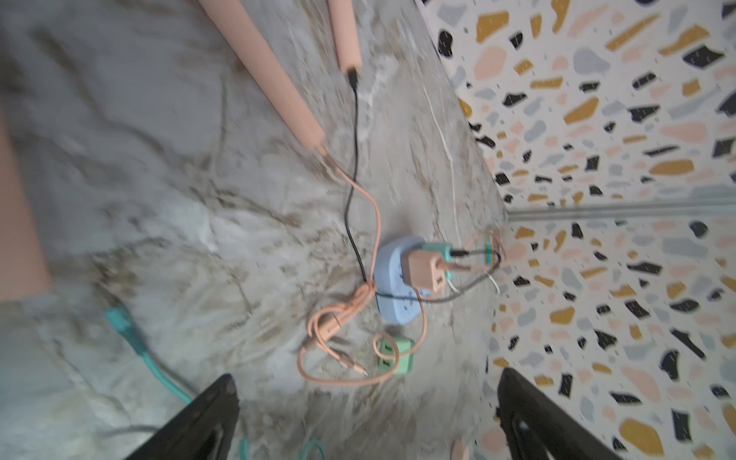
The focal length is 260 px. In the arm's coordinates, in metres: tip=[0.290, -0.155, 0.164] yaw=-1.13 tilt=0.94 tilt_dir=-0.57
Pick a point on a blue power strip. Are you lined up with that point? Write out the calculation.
Blue power strip: at (397, 310)
Where the gripper would land if it went straight down: (211, 308)
Error right in the image: about 0.202 m
Error up in the image: about -0.041 m
Image right, in the arm's axes = (cos(yaw), sin(yaw)) = (cos(-1.13), sin(-1.13)) = (0.427, -0.904)
Image up, in the arm's axes = (-sin(yaw), cos(yaw)) = (0.904, 0.427)
Move = error right * image right + error up * image up = 0.202 * (0.427, -0.904) + (-0.041) * (0.904, 0.427) = (0.049, -0.200) m
Target = tip + move = (0.290, -0.155) + (0.049, -0.200) = (0.339, -0.355) m
Distance to move = sqrt(0.049^2 + (-0.200)^2) = 0.206 m
Lined up (within 0.02 m)? 0.206 >= 0.02, so no
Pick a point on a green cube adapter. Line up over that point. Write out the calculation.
Green cube adapter: at (404, 342)
Where the gripper would land if it went straight down: (211, 308)
Error right in the image: about 0.221 m
Error up in the image: about -0.085 m
Image right, in the arm's axes = (cos(yaw), sin(yaw)) = (cos(-1.13), sin(-1.13)) = (0.427, -0.904)
Image up, in the arm's axes = (-sin(yaw), cos(yaw)) = (0.904, 0.427)
Move = error right * image right + error up * image up = 0.221 * (0.427, -0.904) + (-0.085) * (0.904, 0.427) = (0.018, -0.236) m
Target = tip + move = (0.290, -0.155) + (0.018, -0.236) = (0.308, -0.391) m
Distance to move = sqrt(0.018^2 + (-0.236)^2) = 0.237 m
Lined up to begin with (within 0.02 m)? 0.237 >= 0.02, so no
